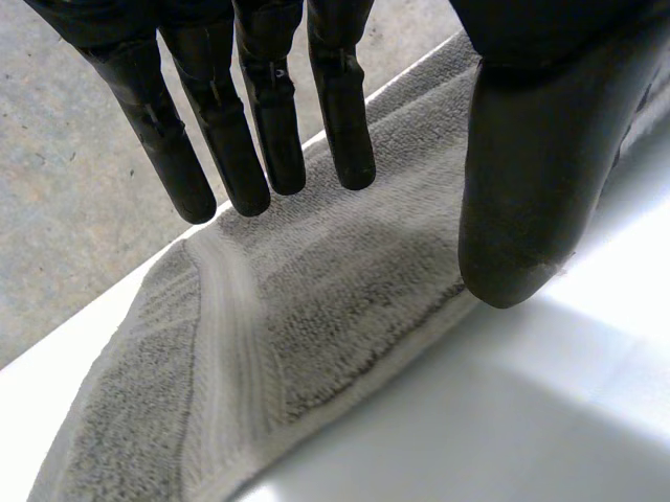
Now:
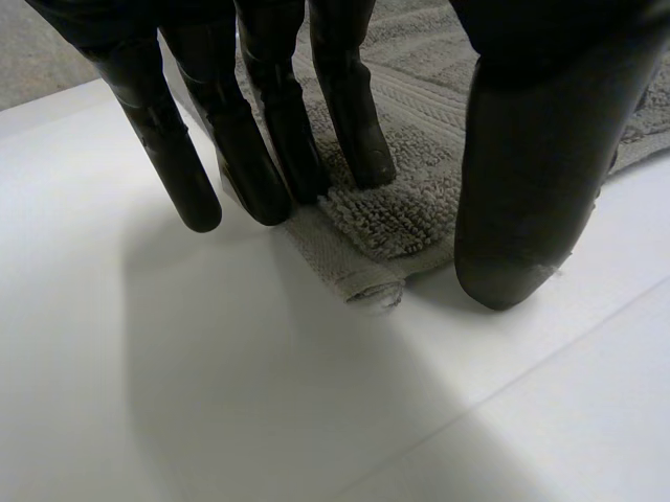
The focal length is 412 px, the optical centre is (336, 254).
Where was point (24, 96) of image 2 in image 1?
[72, 310]
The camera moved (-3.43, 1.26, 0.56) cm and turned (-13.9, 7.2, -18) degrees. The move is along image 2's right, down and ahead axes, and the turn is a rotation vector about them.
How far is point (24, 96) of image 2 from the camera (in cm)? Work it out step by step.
Match in image 1: (72, 310)
Lens distortion: small
Corrected for the turn = (72, 310) rotated by (13.9, -7.2, 18) degrees = (-3, 108)
Shift in x = -3 - 24 = -27 px
Pixels from centre = -3 - 336 = -339 px
Depth = (focal length * move right - pixels from centre * move ahead) / shift = (412 * (-3.43) - (-339) * 0.56) / (-27) = (-1413.16 - (-189.84)) / (-27) = -1223.32 / (-27) = 45.3 cm
